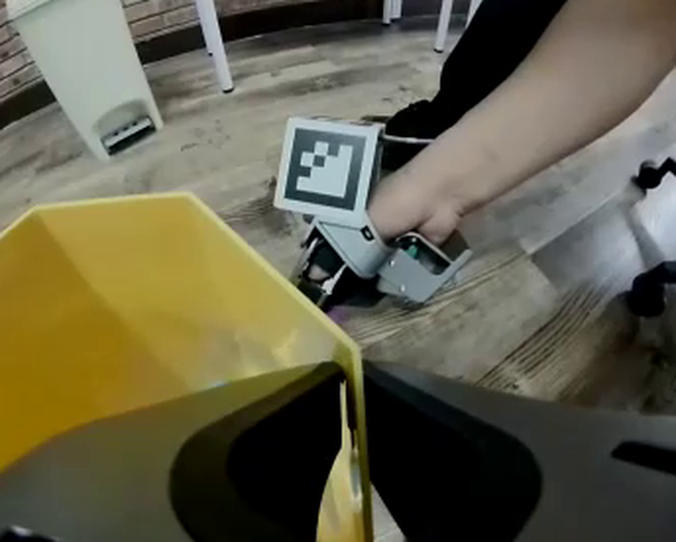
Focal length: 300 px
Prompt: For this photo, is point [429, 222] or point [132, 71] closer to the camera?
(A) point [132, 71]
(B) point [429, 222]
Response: (B) point [429, 222]

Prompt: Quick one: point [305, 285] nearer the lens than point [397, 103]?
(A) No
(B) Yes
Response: (B) Yes

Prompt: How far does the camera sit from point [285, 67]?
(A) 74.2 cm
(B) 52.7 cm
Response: (A) 74.2 cm

